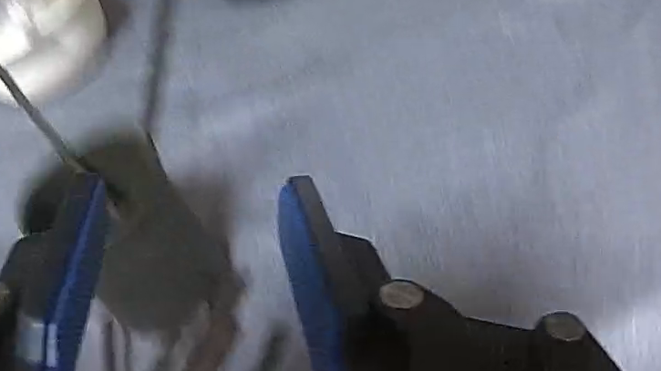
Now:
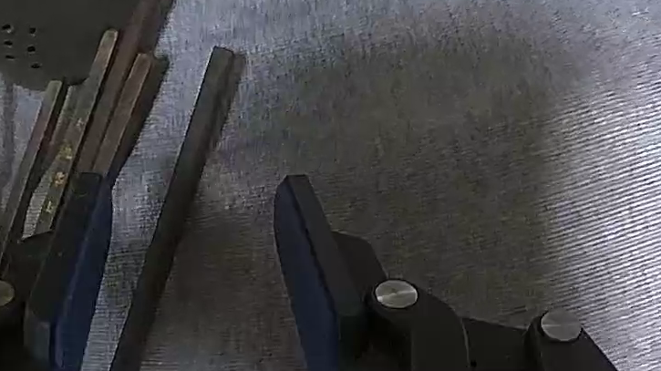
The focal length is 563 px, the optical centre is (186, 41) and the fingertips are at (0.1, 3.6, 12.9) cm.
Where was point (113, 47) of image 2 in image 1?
[203, 317]
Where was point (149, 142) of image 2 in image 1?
out of view
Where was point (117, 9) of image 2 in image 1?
[205, 290]
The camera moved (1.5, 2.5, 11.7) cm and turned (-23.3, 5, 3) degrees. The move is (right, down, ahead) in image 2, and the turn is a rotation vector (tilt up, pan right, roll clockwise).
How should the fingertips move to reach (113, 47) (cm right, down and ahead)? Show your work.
Same point in image 1: (203, 317)
Lens distortion: too large to triangulate
Depth ≈ 19.9 cm
Right of the camera = (x − centre x) × depth ÷ focal length = (113 − 186) × 19.9 ÷ 563 = -2.6 cm
Down from the camera = (y − centre y) × depth ÷ focal length = (47 − 41) × 19.9 ÷ 563 = 0.2 cm
From the fingertips = (right, down, depth) − fingertips = (-2.6, 0.2, 19.9) − (0.1, 3.6, 12.9) = (-2.7, -3.4, 7.0) cm
Between the fingers? no
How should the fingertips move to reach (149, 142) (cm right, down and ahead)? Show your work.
Same point in image 1: out of view, so can't triangulate
Depth ≈ 18.5 cm
Right of the camera = (x − centre x) × depth ÷ focal length = (149 − 186) × 18.5 ÷ 563 = -1.2 cm
Down from the camera = (y − centre y) × depth ÷ focal length = (142 − 41) × 18.5 ÷ 563 = 3.3 cm
From the fingertips = (right, down, depth) − fingertips = (-1.2, 3.3, 18.5) − (0.1, 3.6, 12.9) = (-1.3, -0.3, 5.6) cm
Between the fingers? no
